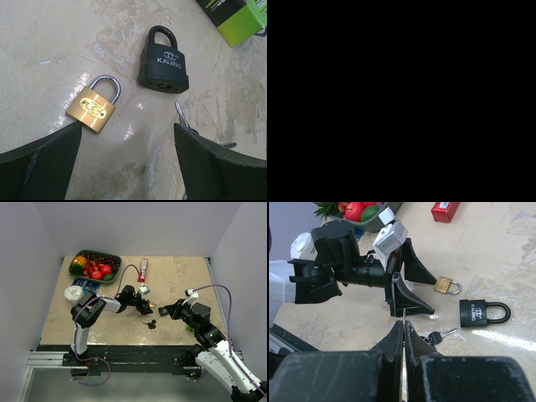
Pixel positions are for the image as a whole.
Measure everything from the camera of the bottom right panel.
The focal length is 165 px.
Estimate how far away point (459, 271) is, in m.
0.38
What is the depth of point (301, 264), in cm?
29.7
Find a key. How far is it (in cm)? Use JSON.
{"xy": [438, 336], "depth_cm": 34.6}
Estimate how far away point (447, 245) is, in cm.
41.2
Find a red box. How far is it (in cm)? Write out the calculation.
Location: (446, 210)
Edge pixels: (431, 212), (455, 212)
Span in the image = 455 - 431 = 24 px
Real span ≈ 6.3 cm
Distance = focal length × real span / span in the image = 165 × 6.3 / 24 = 43.3 cm
